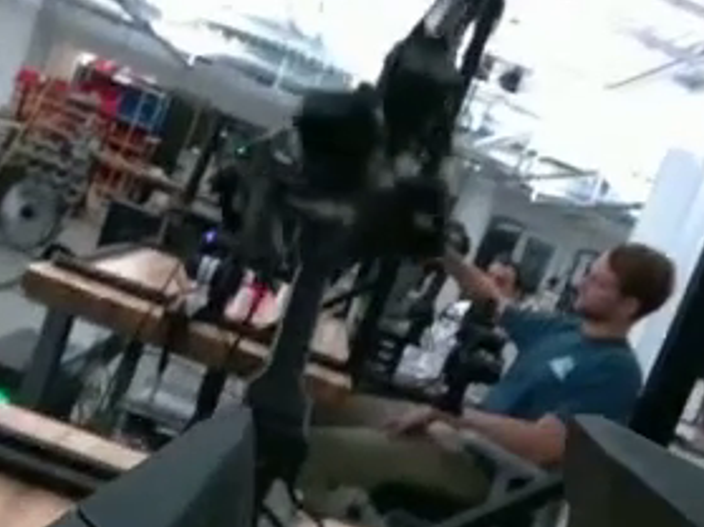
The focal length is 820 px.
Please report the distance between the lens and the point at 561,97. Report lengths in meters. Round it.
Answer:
5.25 meters
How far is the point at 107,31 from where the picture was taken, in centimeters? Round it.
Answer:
549 centimeters
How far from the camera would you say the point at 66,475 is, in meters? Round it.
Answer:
0.81 meters
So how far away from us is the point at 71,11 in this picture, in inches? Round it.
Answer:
216 inches
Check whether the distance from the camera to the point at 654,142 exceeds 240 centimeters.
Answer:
yep
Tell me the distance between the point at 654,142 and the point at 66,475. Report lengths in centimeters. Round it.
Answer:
495 centimeters
